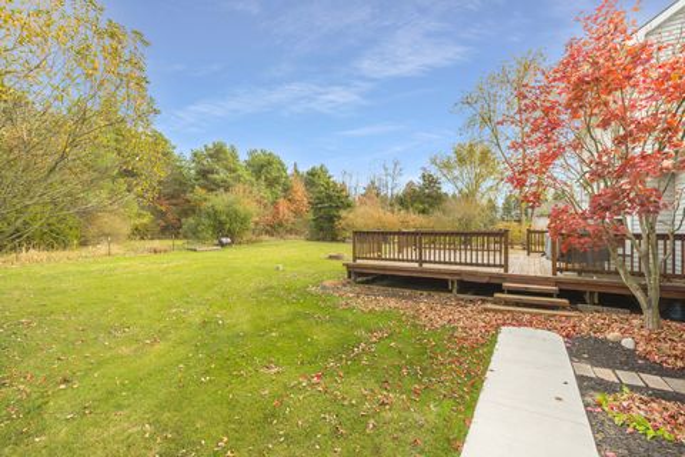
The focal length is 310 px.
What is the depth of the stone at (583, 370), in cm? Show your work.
Edges: (572, 363), (595, 377)
Actual size ~ 30.3 cm
Size in pixels = sqrt((595 - 572)**2 + (377 - 363)**2) = 27 px
Distance = focal length * actual size / size in pixels = 310 * 30.3 / 27 = 347.9 cm
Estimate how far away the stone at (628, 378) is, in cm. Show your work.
Edges: (615, 370), (644, 386)
Actual size ~ 34.3 cm
Size in pixels = sqrt((644 - 615)**2 + (386 - 370)**2) = 33 px
Distance = focal length * actual size / size in pixels = 310 * 34.3 / 33 = 322.2 cm
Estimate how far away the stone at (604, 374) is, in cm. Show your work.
Edges: (592, 367), (618, 382)
Actual size ~ 31.6 cm
Size in pixels = sqrt((618 - 592)**2 + (382 - 367)**2) = 30 px
Distance = focal length * actual size / size in pixels = 310 * 31.6 / 30 = 326.5 cm
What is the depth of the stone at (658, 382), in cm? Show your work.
Edges: (638, 373), (673, 391)
Actual size ~ 38.9 cm
Size in pixels = sqrt((673 - 638)**2 + (391 - 373)**2) = 39 px
Distance = focal length * actual size / size in pixels = 310 * 38.9 / 39 = 309.2 cm
